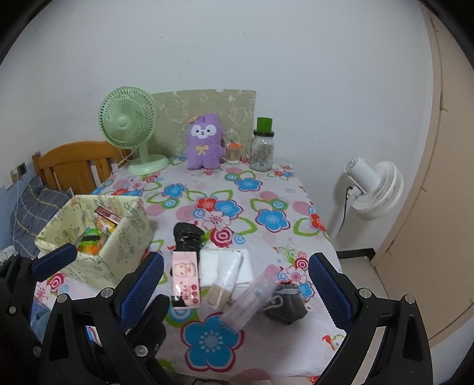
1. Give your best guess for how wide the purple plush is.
0.130 m.
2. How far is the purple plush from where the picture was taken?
0.605 m.
